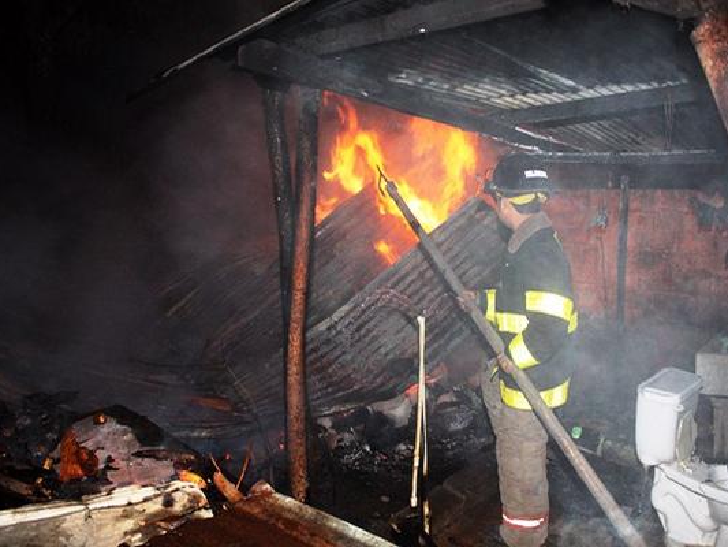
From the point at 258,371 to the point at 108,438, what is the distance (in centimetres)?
249

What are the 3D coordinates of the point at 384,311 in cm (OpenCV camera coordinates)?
(30, 54, 715)

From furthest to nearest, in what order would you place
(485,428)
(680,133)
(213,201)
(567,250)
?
(213,201), (567,250), (485,428), (680,133)

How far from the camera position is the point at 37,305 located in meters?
8.30

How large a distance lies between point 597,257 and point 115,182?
8.44m

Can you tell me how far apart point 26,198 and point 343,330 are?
6.09 metres

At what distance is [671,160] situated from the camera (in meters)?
6.08

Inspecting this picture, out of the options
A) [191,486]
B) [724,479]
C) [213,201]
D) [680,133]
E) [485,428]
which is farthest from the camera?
[213,201]

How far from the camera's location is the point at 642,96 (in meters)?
4.33

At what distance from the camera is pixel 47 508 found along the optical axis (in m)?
2.34

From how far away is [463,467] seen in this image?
5750mm

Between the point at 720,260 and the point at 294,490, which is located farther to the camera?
the point at 720,260

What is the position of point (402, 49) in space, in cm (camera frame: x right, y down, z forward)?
(29, -167, 374)

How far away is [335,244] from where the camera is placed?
324 inches

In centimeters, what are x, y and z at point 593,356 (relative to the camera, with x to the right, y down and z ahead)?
(370, 133, 794)

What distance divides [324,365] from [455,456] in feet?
6.80

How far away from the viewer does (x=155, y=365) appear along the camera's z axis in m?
7.07

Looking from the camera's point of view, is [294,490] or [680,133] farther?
[680,133]

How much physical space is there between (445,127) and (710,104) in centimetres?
553

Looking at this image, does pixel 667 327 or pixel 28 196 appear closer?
pixel 667 327

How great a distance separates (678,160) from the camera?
600 centimetres

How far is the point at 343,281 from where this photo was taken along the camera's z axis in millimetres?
7947

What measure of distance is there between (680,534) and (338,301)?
5085mm
